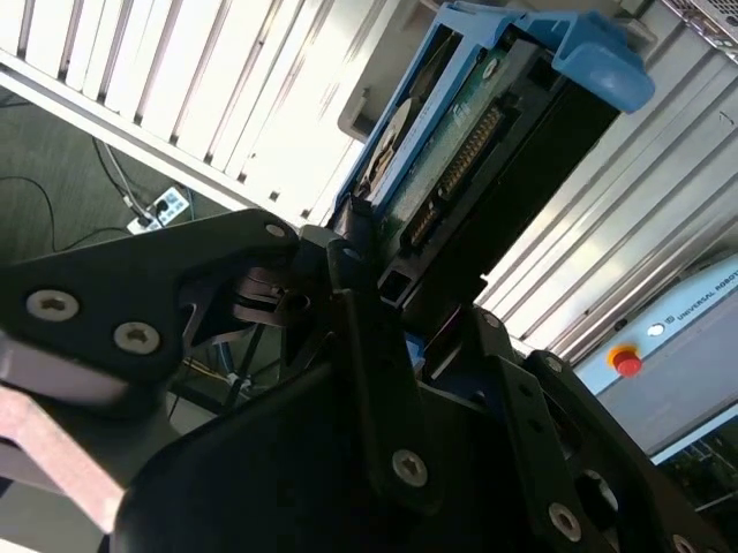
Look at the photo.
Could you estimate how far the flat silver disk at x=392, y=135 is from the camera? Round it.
8 in.

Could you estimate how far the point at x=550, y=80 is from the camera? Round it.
4 in.

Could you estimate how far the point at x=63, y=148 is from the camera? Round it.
54 in.

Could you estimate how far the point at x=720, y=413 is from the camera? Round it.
24 in.

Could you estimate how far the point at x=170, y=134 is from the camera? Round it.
19 in.

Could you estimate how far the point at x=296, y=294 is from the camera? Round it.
4 in.

